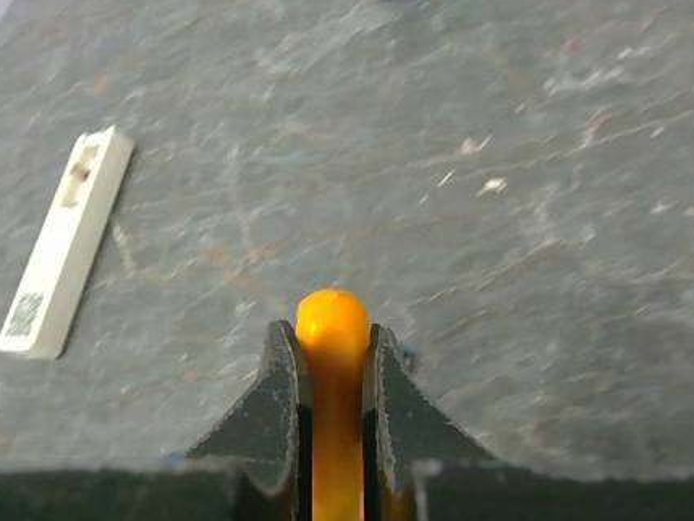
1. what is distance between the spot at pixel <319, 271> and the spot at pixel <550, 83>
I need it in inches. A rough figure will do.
Estimated: 5 inches.
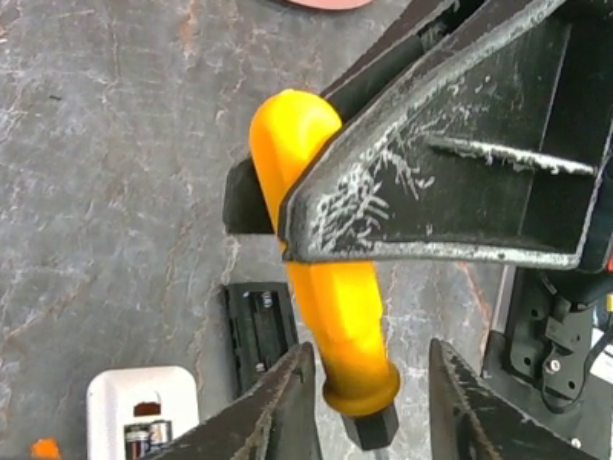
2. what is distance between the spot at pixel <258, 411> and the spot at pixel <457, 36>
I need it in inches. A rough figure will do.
Estimated: 3 inches.
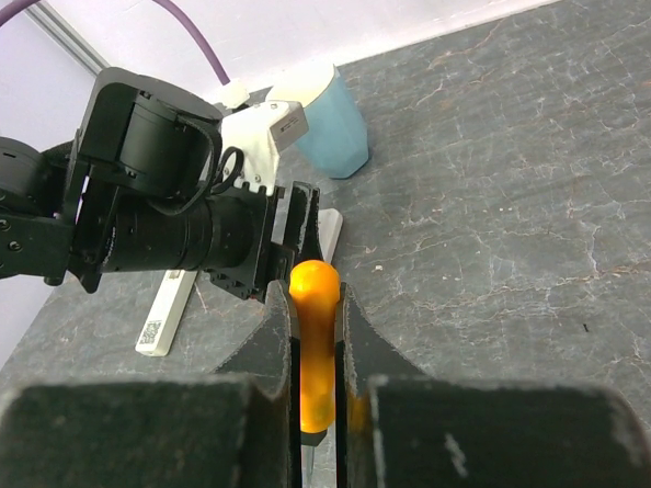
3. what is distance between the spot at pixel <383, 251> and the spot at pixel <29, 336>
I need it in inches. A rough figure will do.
Estimated: 24 inches.
